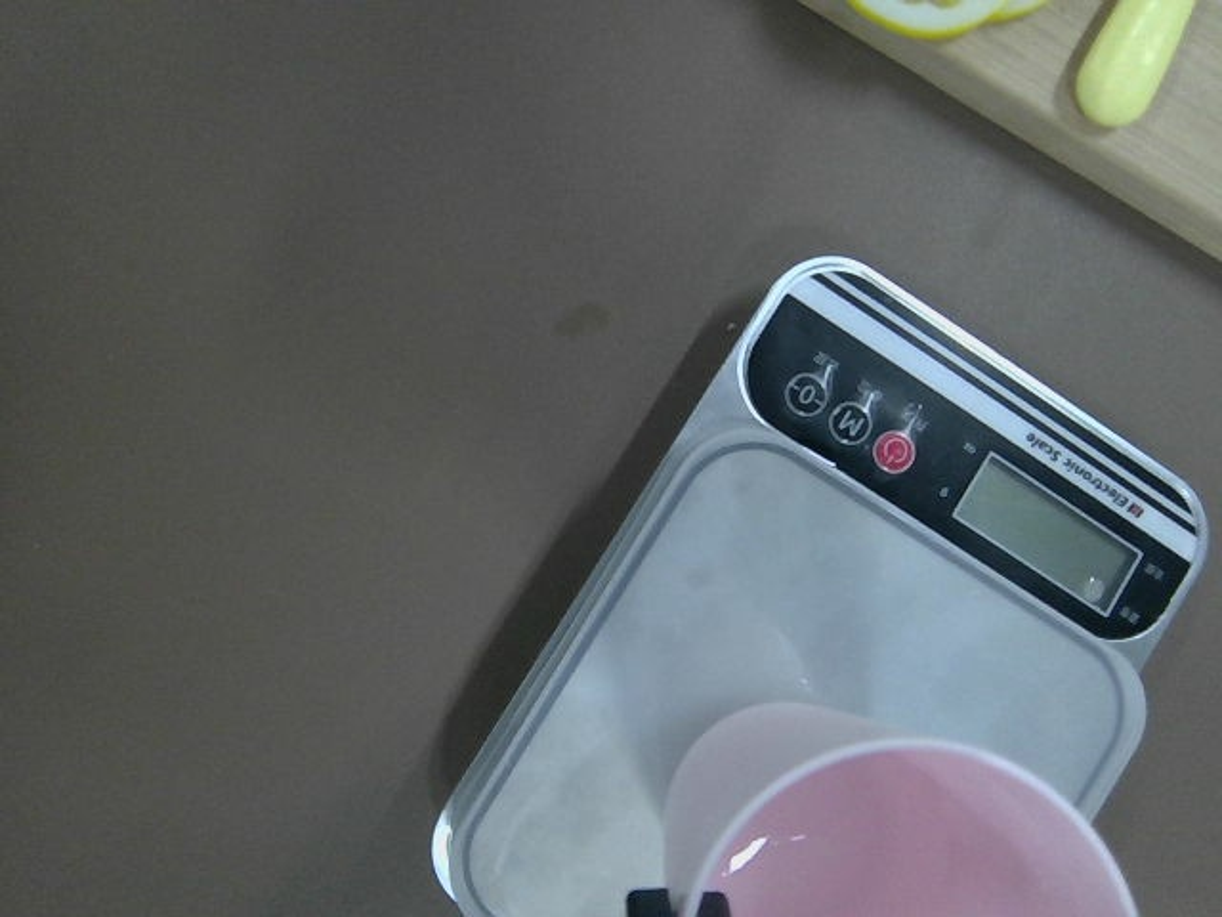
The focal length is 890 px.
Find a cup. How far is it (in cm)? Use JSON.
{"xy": [898, 841], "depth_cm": 22.0}
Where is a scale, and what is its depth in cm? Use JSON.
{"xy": [764, 575], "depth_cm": 22.5}
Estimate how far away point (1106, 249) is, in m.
0.269
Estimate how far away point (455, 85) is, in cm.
25.1
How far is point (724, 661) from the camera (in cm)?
22.4
